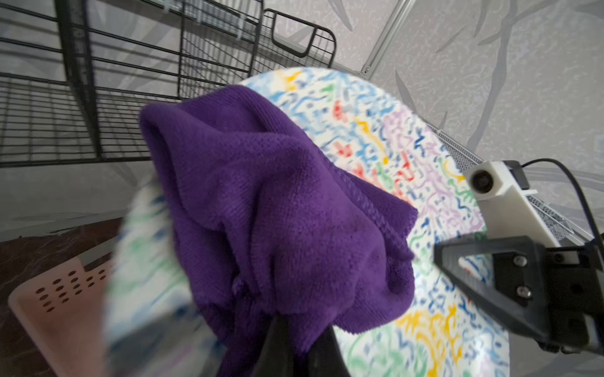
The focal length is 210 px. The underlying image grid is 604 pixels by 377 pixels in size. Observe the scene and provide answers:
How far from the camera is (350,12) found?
20.31 inches

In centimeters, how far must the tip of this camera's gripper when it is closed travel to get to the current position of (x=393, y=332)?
6.9

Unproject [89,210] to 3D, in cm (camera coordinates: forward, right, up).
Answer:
(42.0, -42.2, -4.4)

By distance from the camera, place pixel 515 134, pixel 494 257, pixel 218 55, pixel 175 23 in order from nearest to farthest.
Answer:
1. pixel 494 257
2. pixel 175 23
3. pixel 218 55
4. pixel 515 134

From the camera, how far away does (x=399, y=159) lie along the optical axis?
16.7 cm

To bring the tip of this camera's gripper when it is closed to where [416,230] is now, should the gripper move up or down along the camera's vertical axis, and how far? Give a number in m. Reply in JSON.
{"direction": "up", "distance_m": 0.021}

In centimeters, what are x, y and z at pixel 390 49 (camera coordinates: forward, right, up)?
(64.6, 27.4, 39.5)

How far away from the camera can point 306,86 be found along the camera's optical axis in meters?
0.143

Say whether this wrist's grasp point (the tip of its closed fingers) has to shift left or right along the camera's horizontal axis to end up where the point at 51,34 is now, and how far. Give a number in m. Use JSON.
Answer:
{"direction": "left", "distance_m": 0.279}

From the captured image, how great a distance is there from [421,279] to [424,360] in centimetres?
4.4

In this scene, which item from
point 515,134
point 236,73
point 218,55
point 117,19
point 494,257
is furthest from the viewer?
point 515,134

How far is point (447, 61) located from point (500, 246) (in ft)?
1.914

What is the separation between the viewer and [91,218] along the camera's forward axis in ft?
1.374

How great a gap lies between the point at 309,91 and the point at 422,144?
108 mm

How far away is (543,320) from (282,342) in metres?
0.200

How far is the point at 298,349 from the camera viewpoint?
0.203ft

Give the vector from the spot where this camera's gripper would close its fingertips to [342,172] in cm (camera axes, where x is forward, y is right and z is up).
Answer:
(1.7, 2.2, 5.8)

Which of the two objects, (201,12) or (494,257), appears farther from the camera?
(201,12)

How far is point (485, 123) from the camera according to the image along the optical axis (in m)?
0.528

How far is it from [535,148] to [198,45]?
0.722 metres

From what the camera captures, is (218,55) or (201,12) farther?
(218,55)

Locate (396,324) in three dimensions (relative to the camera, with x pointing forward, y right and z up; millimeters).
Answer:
(127, 57, -77)

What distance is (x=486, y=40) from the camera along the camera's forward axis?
505 mm

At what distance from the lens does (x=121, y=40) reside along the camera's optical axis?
0.912 ft

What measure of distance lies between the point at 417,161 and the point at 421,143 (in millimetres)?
17

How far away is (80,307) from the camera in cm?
31.1

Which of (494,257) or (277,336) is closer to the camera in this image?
(277,336)
